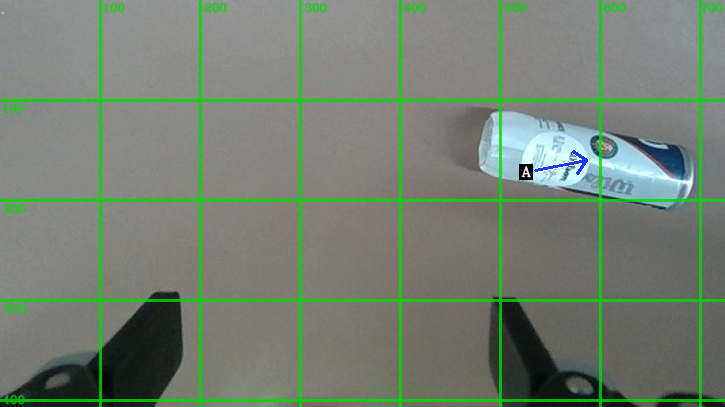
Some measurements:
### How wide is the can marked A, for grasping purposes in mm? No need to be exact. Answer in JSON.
{"answer_mm": 68}

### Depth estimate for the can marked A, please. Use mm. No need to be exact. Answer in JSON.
{"answer_mm": 548}

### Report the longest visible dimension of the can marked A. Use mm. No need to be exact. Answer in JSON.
{"answer_mm": 225}

